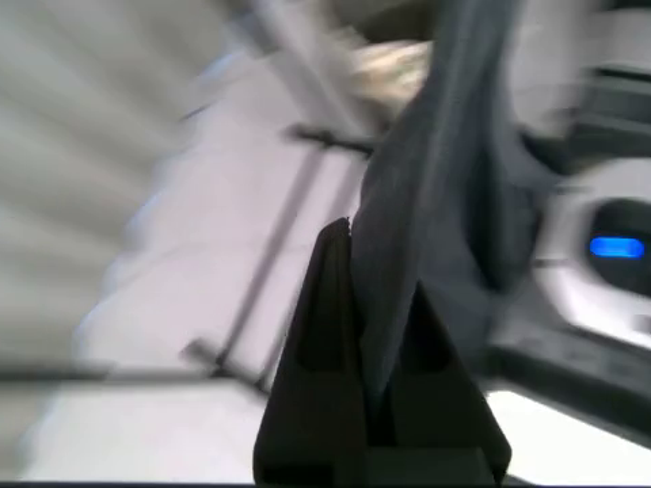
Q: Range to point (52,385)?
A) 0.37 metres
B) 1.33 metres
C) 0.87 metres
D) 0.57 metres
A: B
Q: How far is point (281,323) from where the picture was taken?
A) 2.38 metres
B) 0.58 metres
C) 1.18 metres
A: C
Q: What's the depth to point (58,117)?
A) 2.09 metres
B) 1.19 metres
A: B
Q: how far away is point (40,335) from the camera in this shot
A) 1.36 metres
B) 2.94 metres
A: A
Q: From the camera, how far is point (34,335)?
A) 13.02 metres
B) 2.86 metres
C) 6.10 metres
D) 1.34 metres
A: D
